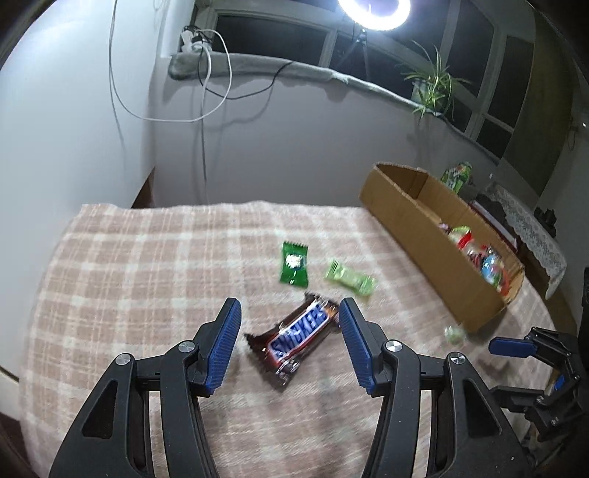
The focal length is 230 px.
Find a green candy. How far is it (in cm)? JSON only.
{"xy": [293, 274], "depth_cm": 19.3}
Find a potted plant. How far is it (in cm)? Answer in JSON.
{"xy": [434, 85], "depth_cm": 49.0}
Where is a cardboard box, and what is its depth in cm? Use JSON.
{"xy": [409, 201], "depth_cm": 23.2}
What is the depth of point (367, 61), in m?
0.50
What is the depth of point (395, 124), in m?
0.61
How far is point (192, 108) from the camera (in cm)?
46.5
